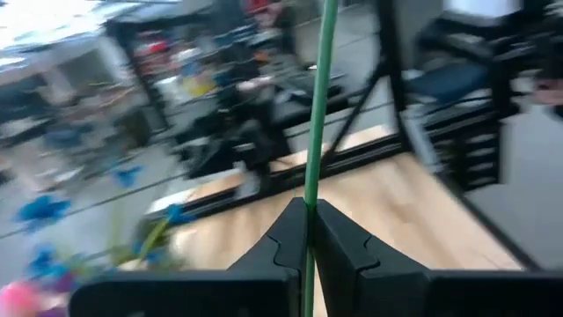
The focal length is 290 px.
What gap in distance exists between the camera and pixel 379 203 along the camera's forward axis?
1.896 feet

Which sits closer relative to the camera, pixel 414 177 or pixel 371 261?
pixel 371 261

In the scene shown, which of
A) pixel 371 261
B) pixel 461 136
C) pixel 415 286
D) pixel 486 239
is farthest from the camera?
pixel 461 136

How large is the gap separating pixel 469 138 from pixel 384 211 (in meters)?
0.31

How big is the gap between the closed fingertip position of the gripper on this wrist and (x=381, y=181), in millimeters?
564

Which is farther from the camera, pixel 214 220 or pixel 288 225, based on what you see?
pixel 214 220

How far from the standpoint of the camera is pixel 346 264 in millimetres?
65

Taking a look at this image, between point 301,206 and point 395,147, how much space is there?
65.1 cm

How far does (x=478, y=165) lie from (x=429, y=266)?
15.87 inches

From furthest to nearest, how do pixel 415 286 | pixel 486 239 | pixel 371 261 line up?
pixel 486 239
pixel 371 261
pixel 415 286

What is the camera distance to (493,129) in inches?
25.97

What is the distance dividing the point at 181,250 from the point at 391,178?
512mm

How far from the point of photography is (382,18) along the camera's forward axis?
0.53 meters

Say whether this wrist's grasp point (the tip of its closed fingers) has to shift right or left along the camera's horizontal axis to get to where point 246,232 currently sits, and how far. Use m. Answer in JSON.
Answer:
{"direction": "left", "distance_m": 0.096}

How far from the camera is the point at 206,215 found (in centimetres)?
76.9

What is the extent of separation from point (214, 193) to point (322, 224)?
0.75 m

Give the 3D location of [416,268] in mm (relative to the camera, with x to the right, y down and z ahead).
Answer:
(28, 22, 59)

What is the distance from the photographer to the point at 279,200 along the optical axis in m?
0.73

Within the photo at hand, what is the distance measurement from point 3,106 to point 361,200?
4.03m

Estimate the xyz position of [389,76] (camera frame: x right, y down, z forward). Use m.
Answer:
(0.218, -0.175, 0.587)

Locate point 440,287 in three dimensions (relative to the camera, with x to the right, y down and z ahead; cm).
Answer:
(1.9, 1.6, 3.5)

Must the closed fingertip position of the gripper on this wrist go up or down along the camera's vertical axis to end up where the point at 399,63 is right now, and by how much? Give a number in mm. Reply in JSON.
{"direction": "up", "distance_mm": 214}

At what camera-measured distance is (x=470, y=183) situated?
0.72 m

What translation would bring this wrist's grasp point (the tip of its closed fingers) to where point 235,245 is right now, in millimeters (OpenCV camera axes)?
(-118, 168, 521)

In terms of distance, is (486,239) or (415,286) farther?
(486,239)

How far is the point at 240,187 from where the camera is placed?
78.4cm

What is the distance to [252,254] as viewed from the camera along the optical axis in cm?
6.4
